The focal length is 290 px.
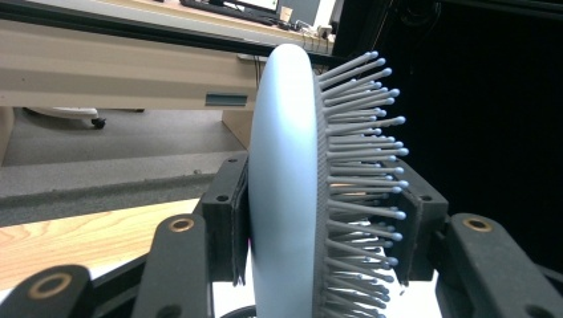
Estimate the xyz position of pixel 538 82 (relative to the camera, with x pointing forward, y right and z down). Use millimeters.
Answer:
(880, 788, -235)

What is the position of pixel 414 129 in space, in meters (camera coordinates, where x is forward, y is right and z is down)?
(1.258, 0.581, -0.132)

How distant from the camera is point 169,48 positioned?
3.757 feet

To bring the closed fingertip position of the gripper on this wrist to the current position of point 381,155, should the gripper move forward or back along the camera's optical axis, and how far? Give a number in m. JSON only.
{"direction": "back", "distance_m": 0.029}

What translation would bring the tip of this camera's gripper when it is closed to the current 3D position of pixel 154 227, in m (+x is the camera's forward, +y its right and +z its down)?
(0.217, -0.156, 0.071)

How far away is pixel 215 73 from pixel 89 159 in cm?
72.5

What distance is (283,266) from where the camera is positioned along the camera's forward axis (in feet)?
0.241

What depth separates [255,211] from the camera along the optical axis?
0.260 feet

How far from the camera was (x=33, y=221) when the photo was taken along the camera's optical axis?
1.003 meters

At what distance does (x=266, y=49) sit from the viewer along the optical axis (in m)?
1.020

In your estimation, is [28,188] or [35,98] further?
[28,188]

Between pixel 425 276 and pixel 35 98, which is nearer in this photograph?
pixel 425 276

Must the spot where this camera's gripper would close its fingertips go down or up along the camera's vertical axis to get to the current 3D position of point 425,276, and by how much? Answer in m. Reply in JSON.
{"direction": "down", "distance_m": 0.026}

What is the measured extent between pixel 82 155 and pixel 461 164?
5.453ft

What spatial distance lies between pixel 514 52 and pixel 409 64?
0.385 m

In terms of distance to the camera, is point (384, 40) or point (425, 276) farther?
point (384, 40)

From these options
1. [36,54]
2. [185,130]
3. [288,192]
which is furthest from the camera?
[185,130]

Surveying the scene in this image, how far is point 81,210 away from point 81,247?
3.278 feet

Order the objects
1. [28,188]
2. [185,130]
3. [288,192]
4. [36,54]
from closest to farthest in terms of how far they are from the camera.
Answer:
[288,192] → [36,54] → [28,188] → [185,130]

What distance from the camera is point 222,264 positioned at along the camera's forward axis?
79mm

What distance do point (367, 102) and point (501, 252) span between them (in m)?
0.052

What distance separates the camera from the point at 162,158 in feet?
4.928

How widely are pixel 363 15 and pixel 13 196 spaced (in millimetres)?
1524

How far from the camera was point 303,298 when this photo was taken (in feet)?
0.243

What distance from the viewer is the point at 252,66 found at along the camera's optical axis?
1.368 m

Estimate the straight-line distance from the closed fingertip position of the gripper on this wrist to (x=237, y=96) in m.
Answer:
1.369

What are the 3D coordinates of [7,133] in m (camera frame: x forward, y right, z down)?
(1.301, -1.249, -0.119)
